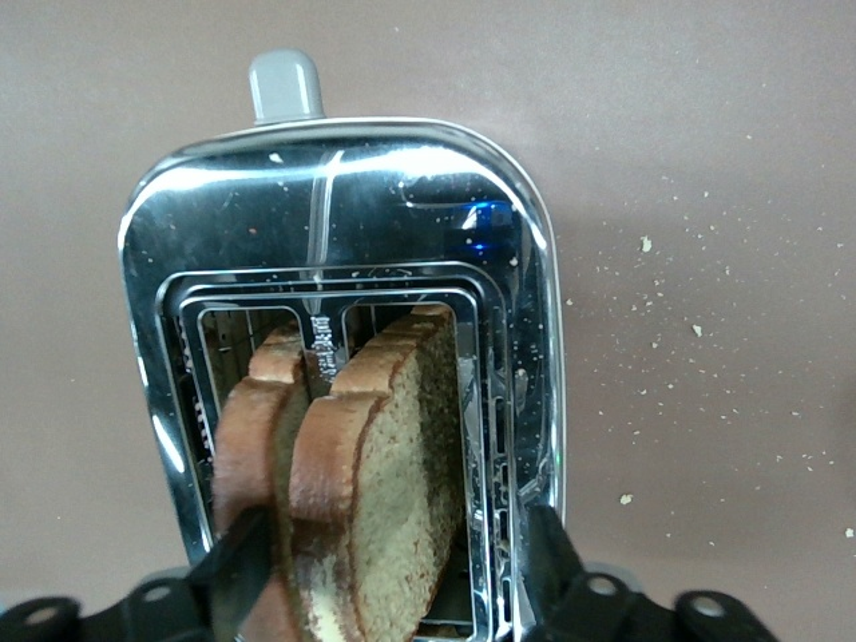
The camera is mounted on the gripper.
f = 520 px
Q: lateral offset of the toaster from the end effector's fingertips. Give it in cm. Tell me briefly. 2.7 cm to the left, roughly.
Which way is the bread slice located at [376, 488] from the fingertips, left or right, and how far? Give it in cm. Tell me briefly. Around 0.6 cm to the left.
